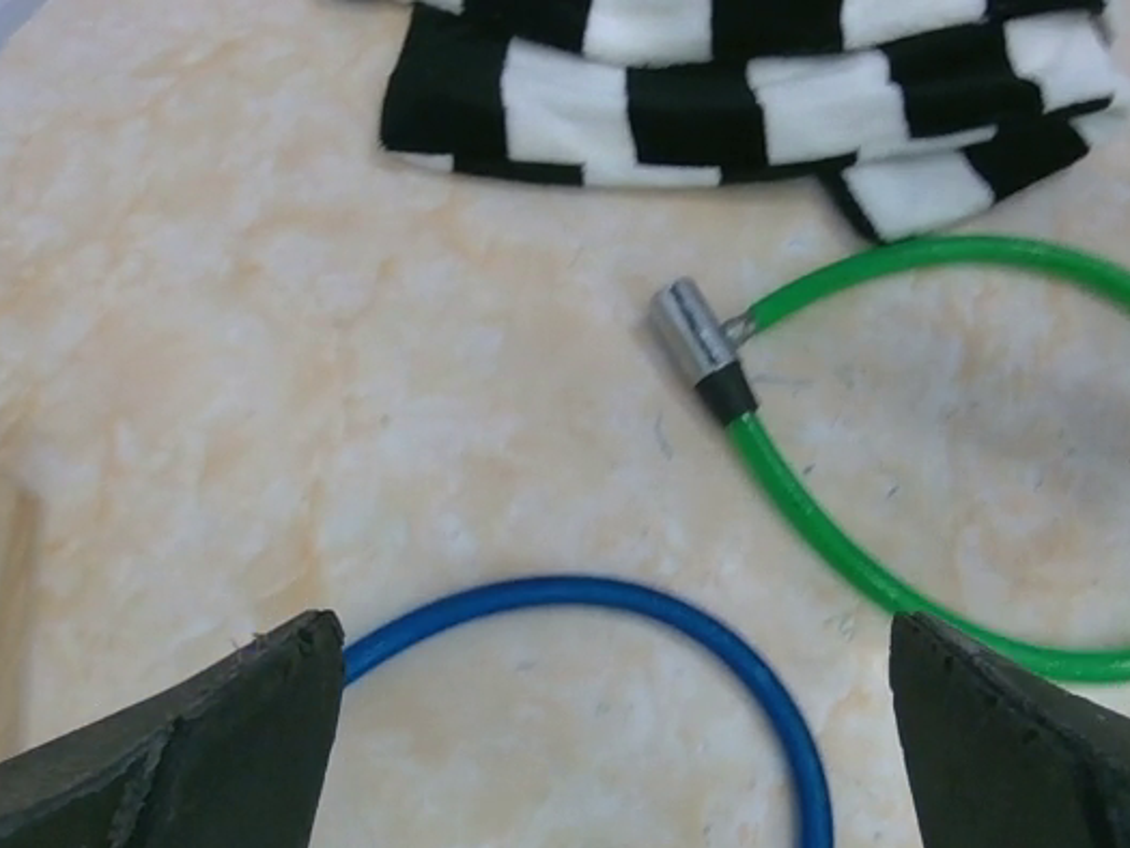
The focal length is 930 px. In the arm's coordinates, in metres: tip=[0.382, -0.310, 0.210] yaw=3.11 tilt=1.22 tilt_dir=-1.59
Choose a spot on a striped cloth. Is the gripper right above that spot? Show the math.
Striped cloth: at (933, 119)
Where the gripper would land: (627, 756)
Error right in the image ≈ 0.125 m
Error up in the image ≈ 0.250 m
Image right, in the arm's axes = (cos(yaw), sin(yaw)) = (cos(3.11), sin(3.11)) = (-1.000, 0.032)
Image up, in the arm's axes = (-sin(yaw), cos(yaw)) = (-0.032, -1.000)
Move = error right · image right + error up · image up = 0.125 · (-1.000, 0.032) + 0.250 · (-0.032, -1.000) = (-0.133, -0.246) m
Target = tip + move = (0.382, -0.310) + (-0.133, -0.246) = (0.249, -0.556) m
Distance to move = √((-0.133)² + (-0.246)²) = 0.280 m
Lined up (within 0.02 m)? 0.280 ≥ 0.02, so no
